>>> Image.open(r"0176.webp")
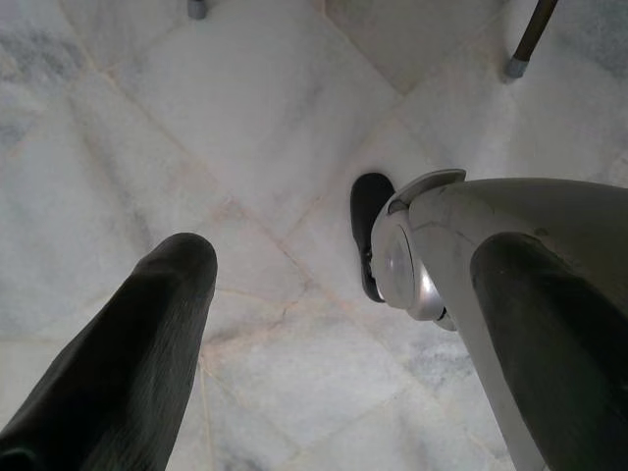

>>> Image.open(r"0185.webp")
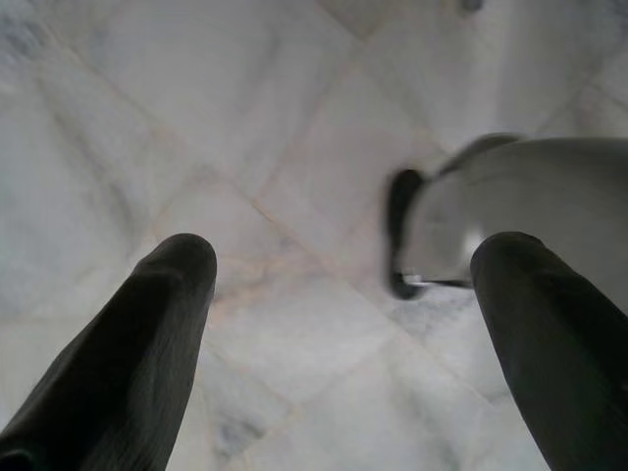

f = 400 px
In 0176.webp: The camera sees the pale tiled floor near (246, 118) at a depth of 56.6 cm.
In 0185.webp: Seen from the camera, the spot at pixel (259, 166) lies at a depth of 58.2 cm.
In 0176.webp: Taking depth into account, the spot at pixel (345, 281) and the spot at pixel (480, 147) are 27.2 cm apart.
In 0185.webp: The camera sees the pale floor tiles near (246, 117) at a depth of 57.3 cm.
